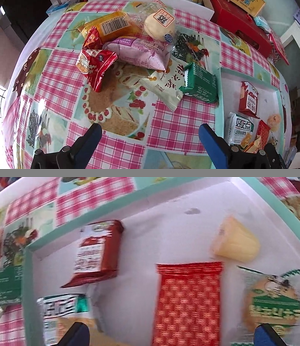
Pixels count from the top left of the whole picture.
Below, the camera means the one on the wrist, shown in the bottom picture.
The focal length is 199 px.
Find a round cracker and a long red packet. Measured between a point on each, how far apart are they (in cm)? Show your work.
Round cracker: pixel (273, 306), depth ≈ 14.1 cm
Long red packet: pixel (185, 329), depth ≈ 15.5 cm
Difference in the image plane ≈ 7.3 cm
Depth difference = 15.5 − 14.1 = 1.4 cm
Distance = √(difference in the image plane² + depth difference²) = √(7.3² + 1.4²) = 7.4 cm
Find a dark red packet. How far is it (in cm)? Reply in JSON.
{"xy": [95, 254], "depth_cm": 18.5}
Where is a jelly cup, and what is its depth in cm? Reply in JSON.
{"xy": [234, 242], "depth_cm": 16.8}
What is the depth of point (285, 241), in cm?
19.2
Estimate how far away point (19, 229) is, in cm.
25.5
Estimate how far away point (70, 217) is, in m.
0.252
